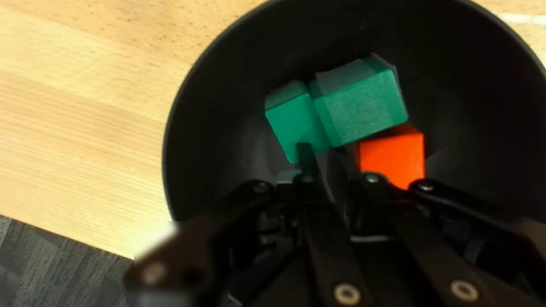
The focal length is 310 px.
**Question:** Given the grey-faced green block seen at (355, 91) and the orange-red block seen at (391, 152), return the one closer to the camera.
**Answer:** The grey-faced green block

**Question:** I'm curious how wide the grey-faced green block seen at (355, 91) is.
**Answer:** About 39 mm

